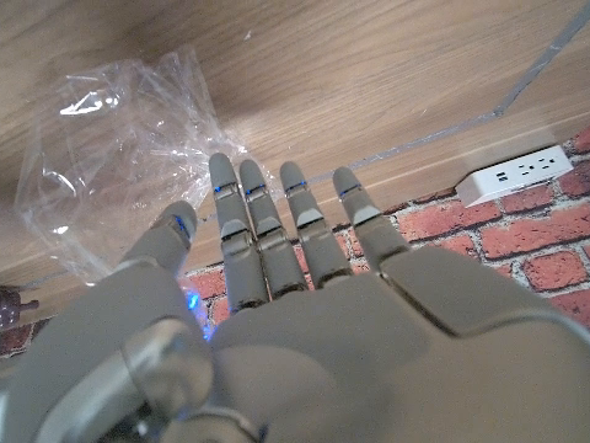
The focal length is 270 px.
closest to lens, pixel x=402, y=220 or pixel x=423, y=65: pixel x=423, y=65
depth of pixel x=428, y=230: 61.7 cm
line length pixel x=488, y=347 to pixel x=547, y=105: 44.8 cm
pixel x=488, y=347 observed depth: 5.6 cm
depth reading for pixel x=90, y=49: 13.0 cm
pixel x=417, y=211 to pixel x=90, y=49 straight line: 61.7 cm
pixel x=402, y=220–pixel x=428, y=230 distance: 5.1 cm
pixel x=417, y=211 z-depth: 62.8 cm
